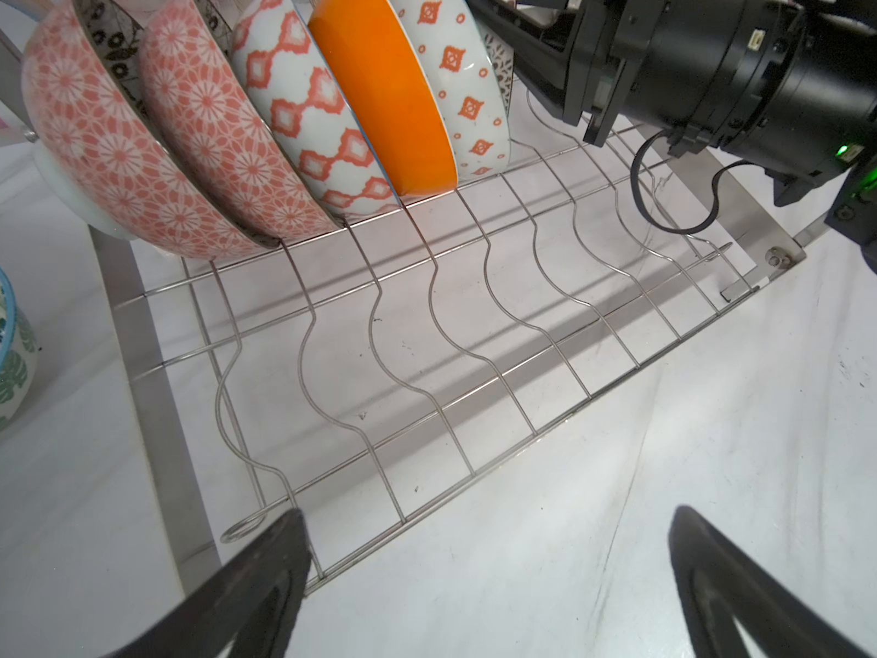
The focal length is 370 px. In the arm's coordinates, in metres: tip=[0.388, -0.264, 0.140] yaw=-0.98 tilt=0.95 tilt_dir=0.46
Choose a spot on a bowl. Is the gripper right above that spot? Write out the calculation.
Bowl: at (201, 111)
Where the gripper would land: (453, 526)
Error right in the image ≈ -0.113 m
Error up in the image ≈ 0.136 m
Image right, in the arm's axes = (cos(yaw), sin(yaw)) = (cos(-0.98), sin(-0.98)) = (0.557, -0.830)
Image up, in the arm's axes = (-sin(yaw), cos(yaw)) = (0.830, 0.557)
Move = error right * image right + error up * image up = -0.113 * (0.557, -0.830) + 0.136 * (0.830, 0.557) = (0.050, 0.170) m
New position = tip + move = (0.388, -0.264) + (0.050, 0.170) = (0.438, -0.094) m
Length of the move = sqrt(0.050^2 + 0.170^2) = 0.177 m
Lined up (within 0.02 m)? 0.177 >= 0.02, so no
